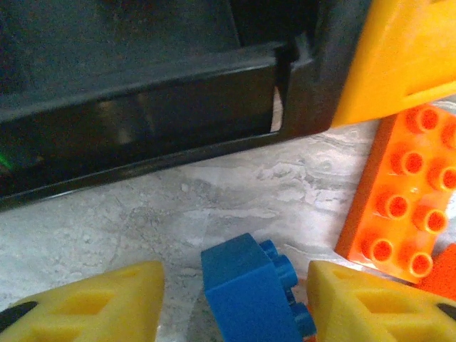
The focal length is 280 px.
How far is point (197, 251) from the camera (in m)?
0.101
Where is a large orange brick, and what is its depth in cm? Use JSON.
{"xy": [405, 199], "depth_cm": 9.7}
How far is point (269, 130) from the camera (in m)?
0.069
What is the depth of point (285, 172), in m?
0.104
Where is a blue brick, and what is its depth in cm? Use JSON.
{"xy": [249, 291], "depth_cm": 7.4}
